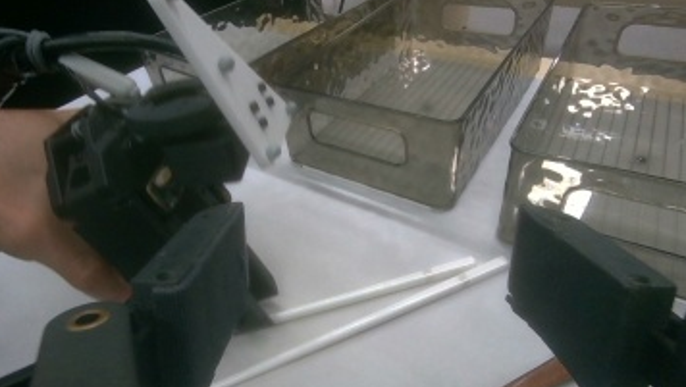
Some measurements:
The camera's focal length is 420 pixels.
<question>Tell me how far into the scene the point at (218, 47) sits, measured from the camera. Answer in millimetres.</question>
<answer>163 mm.</answer>
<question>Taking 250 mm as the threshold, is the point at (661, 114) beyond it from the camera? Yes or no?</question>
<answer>Yes.</answer>
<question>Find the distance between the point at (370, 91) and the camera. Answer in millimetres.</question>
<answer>449 mm.</answer>
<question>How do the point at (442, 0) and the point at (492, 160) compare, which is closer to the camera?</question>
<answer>The point at (492, 160).</answer>
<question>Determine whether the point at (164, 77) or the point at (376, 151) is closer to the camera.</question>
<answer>The point at (376, 151).</answer>
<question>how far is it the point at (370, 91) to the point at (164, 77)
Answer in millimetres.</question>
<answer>211 mm.</answer>
